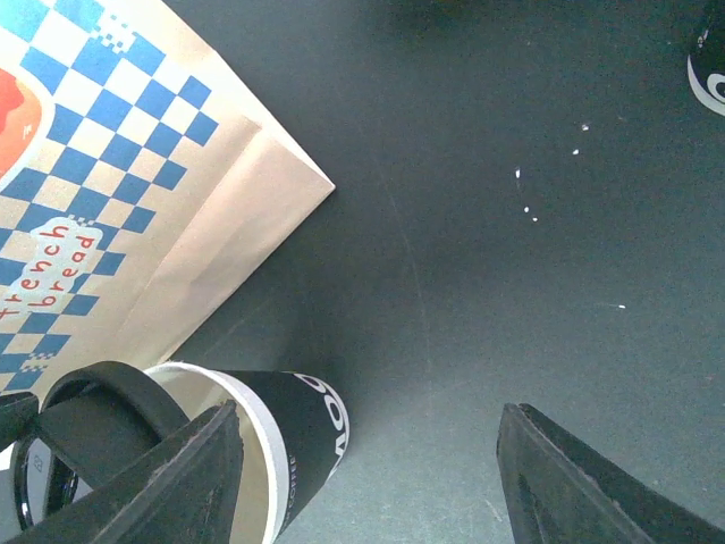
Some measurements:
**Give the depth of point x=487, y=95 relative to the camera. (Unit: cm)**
Maybe 25.4 centimetres.

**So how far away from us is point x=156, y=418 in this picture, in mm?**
Roughly 128 millimetres.

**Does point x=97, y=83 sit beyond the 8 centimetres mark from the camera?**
yes

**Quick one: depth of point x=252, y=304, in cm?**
Around 28.7 centimetres.

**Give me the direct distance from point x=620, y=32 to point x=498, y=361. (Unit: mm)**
Roughly 186 millimetres.

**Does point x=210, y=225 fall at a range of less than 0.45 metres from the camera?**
yes

